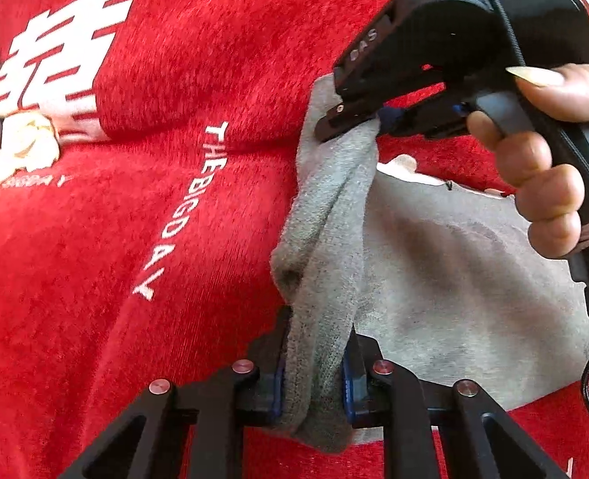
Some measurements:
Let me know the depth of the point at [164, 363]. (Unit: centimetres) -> About 15.2 cm.
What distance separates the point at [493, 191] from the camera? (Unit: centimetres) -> About 33.2 cm.
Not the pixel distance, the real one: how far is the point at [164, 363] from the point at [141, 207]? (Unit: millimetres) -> About 188 mm.
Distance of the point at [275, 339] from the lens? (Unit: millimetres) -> About 95 mm.
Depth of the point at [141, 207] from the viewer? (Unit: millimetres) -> About 272 mm.
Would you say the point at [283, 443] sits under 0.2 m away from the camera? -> Yep.
